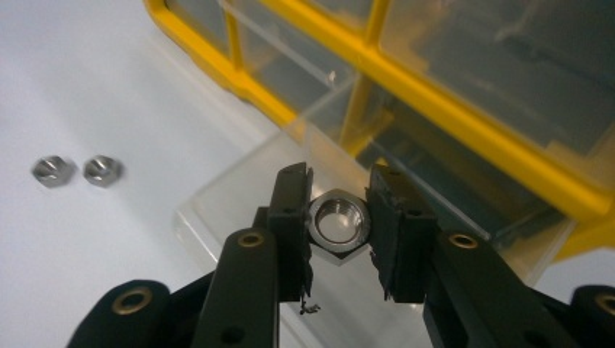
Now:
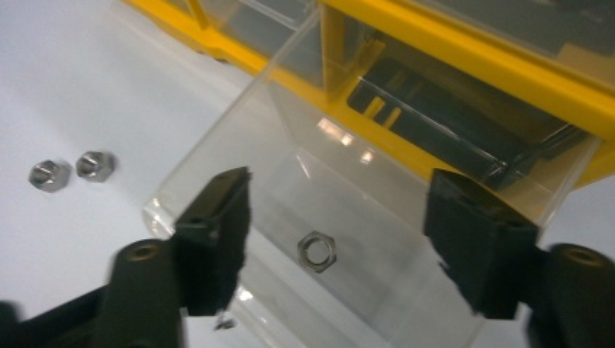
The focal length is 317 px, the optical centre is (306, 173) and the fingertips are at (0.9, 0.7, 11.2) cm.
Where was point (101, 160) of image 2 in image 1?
[111, 166]
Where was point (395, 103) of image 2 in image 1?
[398, 166]
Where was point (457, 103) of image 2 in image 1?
[452, 176]
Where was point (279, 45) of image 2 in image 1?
[310, 100]
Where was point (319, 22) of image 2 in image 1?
[352, 87]
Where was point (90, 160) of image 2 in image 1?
[100, 164]
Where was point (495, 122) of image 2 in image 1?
[484, 197]
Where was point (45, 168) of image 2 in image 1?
[52, 163]
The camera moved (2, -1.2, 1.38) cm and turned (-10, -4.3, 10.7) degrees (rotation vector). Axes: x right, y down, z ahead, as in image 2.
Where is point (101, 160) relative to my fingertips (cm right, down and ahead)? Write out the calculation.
Match in image 1: (111, 166)
Lens distortion: small
Corrected for the turn = (111, 166) rotated by (10, 4.3, -10.7) degrees = (138, 145)
Parallax in x = 138 − 101 = 37 px
Pixels from centre = 138 − 306 = -168 px
Depth = (focal length × move right − pixels from centre × move ahead) / parallax = (317 × 2 − (-168) × 1.38) / 37 = (634 − (-231.84)) / 37 = 865.84 / 37 = 23.4 cm
Right of the camera ≈ -15.3 cm
Down from the camera ≈ -1.0 cm
From the fingertips = (right, down, depth) − fingertips = (-15.3, -1.0, 23.4) − (0.9, 0.7, 11.2) = (-16.2, -1.7, 12.2) cm
Between the fingers? no
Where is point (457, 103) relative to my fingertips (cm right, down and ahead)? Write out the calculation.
Match in image 1: (452, 176)
Lens distortion: small
Corrected for the turn = (452, 176) rotated by (10, 4.3, -10.7) degrees = (478, 88)
Parallax in x = 478 − 457 = 21 px
Pixels from centre = 478 − 306 = 172 px
Depth = (focal length × move right − pixels from centre × move ahead) / parallax = (317 × 2 − 172 × 1.38) / 21 = (634 − 237.36) / 21 = 396.64 / 21 = 18.9 cm
Right of the camera = (x − centre x) × depth / focal length = (457 − 306) × 18.9 / 317 = 9.0 cm
Down from the camera = (y − centre y) × depth / focal length = (103 − 173) × 18.9 / 317 = -4.2 cm
From the fingertips = (right, down, depth) − fingertips = (9.0, -4.2, 18.9) − (0.9, 0.7, 11.2) = (8.1, -4.9, 7.7) cm
Between the fingers? no
